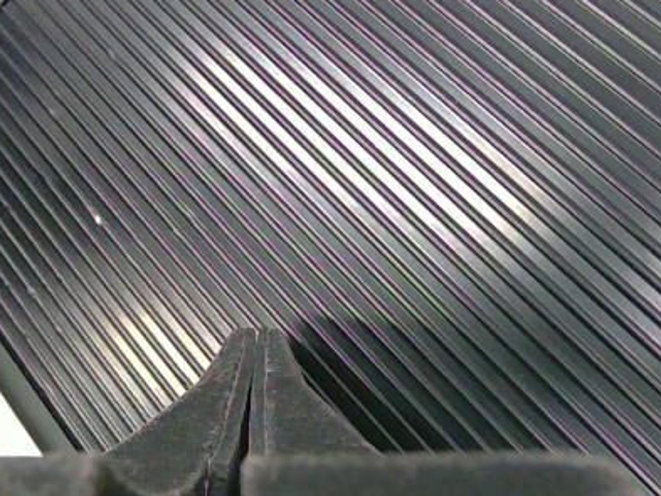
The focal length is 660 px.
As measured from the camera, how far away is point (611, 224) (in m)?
0.169

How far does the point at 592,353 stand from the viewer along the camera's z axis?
166 millimetres

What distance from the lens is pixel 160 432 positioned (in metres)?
0.087

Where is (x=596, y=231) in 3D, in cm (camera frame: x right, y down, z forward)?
(6.6, -0.4, 17.0)

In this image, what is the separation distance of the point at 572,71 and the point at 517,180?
0.031m

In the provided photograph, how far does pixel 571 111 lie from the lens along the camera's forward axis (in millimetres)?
175

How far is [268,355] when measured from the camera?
123mm

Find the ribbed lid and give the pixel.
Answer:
(382, 105)

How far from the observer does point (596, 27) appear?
0.175 m

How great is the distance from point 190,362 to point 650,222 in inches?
5.10

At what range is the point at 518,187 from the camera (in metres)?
0.176

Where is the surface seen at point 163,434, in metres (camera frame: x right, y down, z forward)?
(-0.022, 0.025, 0.086)

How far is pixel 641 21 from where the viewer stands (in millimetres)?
172

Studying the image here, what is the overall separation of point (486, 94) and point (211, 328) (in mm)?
102
